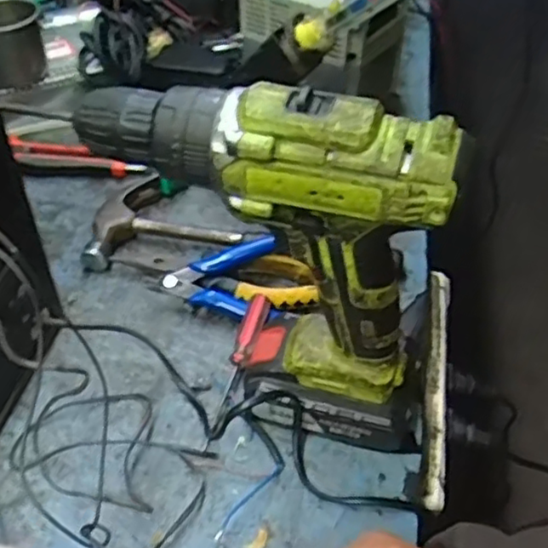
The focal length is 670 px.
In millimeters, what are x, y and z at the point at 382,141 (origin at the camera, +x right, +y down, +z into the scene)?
(47, -57, 296)

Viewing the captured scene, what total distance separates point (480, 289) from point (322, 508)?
1.32m

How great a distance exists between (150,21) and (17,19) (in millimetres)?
171

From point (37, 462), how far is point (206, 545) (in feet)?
0.39

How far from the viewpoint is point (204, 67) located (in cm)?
73.3

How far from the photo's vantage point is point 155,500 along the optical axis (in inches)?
15.76

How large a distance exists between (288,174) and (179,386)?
204mm

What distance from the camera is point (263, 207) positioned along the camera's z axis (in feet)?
1.06

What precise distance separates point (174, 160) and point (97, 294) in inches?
9.04

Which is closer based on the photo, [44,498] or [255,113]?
[255,113]

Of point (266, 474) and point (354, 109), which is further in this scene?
point (266, 474)

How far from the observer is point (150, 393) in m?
0.45

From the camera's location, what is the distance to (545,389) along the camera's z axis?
1482 millimetres

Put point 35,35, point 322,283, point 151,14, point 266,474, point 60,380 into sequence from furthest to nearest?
point 151,14, point 35,35, point 60,380, point 266,474, point 322,283

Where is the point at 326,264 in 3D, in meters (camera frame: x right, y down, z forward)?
(0.027, -0.005, 0.350)

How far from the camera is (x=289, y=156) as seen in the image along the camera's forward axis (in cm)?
30.2

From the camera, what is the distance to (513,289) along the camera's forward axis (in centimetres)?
164.8

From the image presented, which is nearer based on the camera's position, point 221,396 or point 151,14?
point 221,396

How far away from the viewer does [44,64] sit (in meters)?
0.66

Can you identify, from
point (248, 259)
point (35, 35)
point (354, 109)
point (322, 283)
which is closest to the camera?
point (354, 109)

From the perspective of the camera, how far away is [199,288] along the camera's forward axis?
19.71 inches

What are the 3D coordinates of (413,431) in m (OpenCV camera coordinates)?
(0.090, 0.103, 0.439)

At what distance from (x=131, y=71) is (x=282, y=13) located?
15.8 cm
